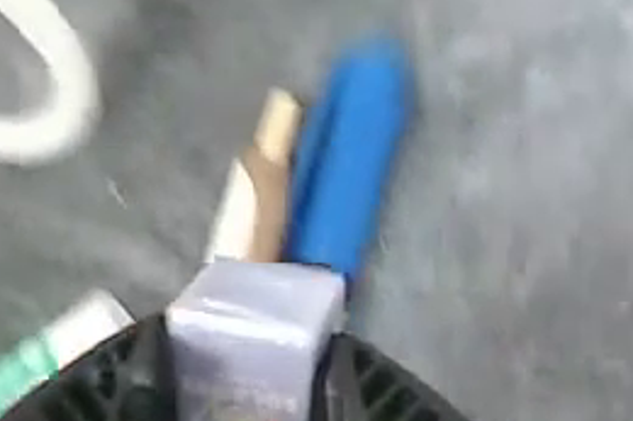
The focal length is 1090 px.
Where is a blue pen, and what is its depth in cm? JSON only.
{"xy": [346, 156], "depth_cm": 20.4}
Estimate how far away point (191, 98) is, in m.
0.210
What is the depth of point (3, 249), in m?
0.209
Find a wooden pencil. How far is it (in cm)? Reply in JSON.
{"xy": [264, 144], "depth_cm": 20.7}
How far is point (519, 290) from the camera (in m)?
0.208
